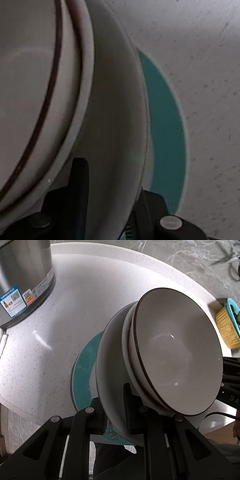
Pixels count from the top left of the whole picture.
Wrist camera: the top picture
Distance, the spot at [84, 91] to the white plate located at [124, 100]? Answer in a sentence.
My estimate is 2.0 centimeters.
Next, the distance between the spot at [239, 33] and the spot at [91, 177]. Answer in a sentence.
That's roughly 17.0 centimeters.
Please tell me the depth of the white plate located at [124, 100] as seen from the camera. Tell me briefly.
Maybe 10.6 centimeters.
